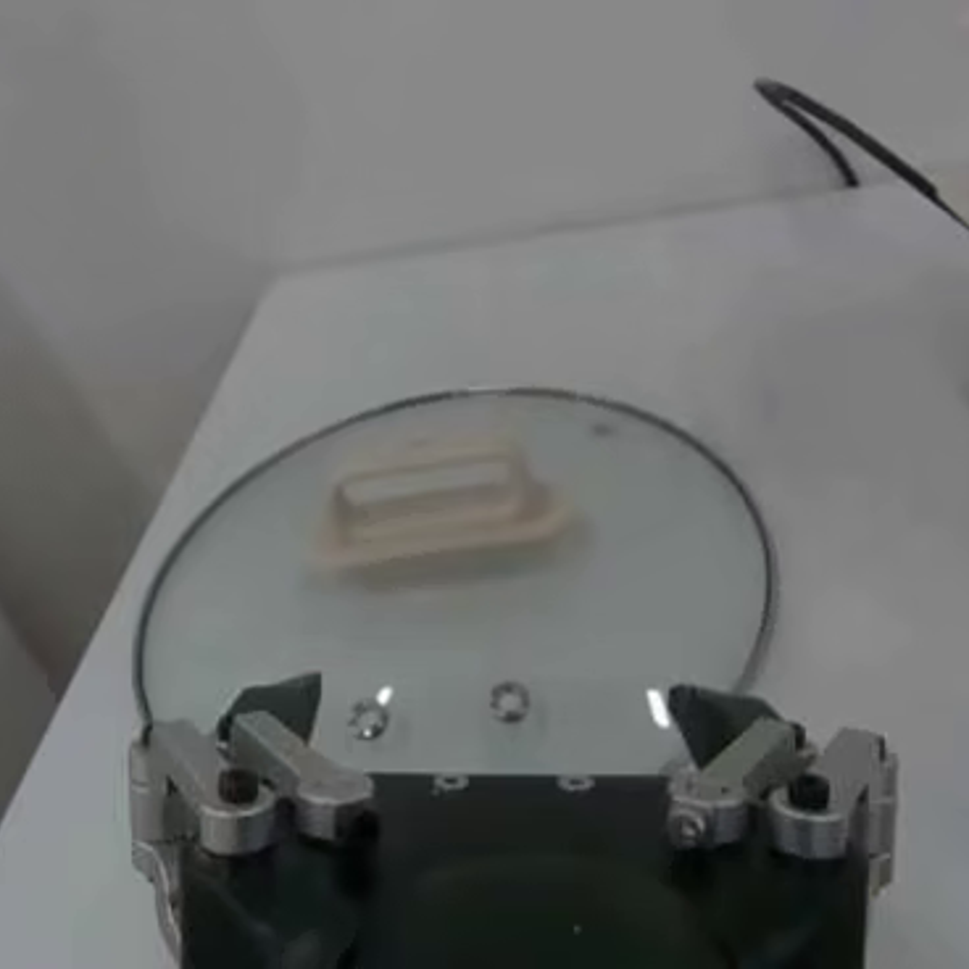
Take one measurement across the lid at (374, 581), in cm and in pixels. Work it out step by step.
Actual span ≈ 28.1 cm
Opposite edges: (156, 581), (772, 581)
Apparent span = 772 - 156 = 616 px
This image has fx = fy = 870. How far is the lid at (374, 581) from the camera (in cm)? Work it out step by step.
Depth = focal length × actual span / apparent span = 870 × 28.1 / 616 = 39.7 cm
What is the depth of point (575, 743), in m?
0.308
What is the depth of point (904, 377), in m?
0.455
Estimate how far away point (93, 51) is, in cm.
59.7
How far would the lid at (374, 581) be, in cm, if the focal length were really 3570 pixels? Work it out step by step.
Depth = focal length × actual span / apparent span = 3570 × 28.1 / 616 = 162.9 cm
